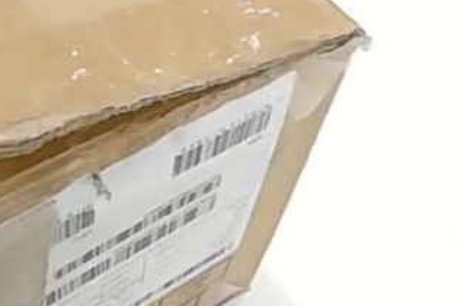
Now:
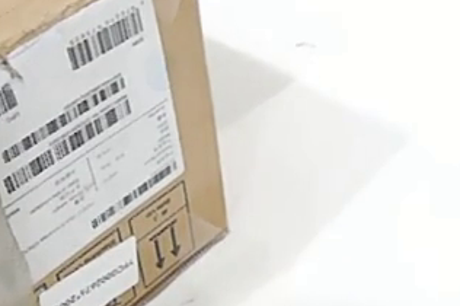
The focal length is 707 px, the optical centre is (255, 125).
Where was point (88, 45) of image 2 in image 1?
[199, 151]
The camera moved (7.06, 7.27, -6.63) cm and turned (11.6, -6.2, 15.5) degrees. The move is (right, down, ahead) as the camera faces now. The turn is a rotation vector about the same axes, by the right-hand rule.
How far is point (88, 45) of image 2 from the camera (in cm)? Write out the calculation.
Same point in image 1: (199, 151)
Lens distortion: small
With the camera's turn undone = (199, 151) rotated by (-11.6, 6.2, -15.5) degrees = (303, 300)
Disparity in y = 300 - 45 = 255 px
Pixels from centre = 300 - 125 = 175 px
Depth = (focal length * move down - pixels from centre * move ahead) / disparity = (707 * 7.27 - 175 * (-6.63)) / 255 = (5139.89 - (-1160.25)) / 255 = 6300.14 / 255 = 24.7 cm
